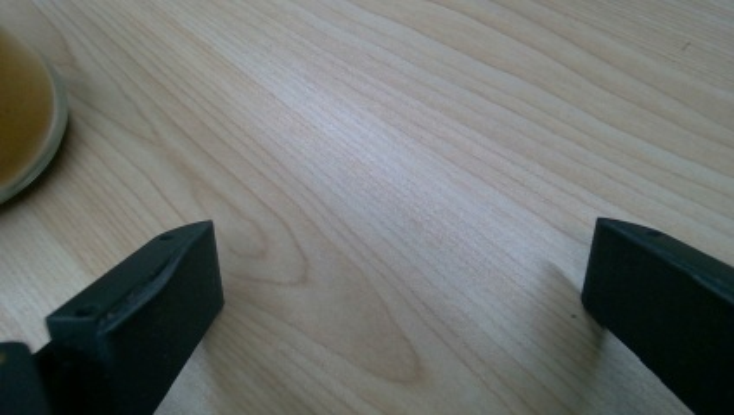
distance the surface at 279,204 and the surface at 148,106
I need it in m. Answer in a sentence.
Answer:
Measured in 3D, the distance from the surface at 279,204 to the surface at 148,106 is 0.078 m.
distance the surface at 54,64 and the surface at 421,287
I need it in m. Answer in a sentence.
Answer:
Measured in 3D, the distance from the surface at 54,64 to the surface at 421,287 is 0.191 m.
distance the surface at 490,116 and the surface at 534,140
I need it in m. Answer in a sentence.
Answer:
Measured in 3D, the distance from the surface at 490,116 to the surface at 534,140 is 0.019 m.
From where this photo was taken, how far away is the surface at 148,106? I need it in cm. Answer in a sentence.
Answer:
The surface at 148,106 has a depth from the camera of 15.9 cm.
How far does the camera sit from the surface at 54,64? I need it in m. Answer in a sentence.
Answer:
The surface at 54,64 has a depth from the camera of 0.170 m.
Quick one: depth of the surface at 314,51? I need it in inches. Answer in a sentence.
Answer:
The estimated depth of the surface at 314,51 from the camera is 6.7 in.
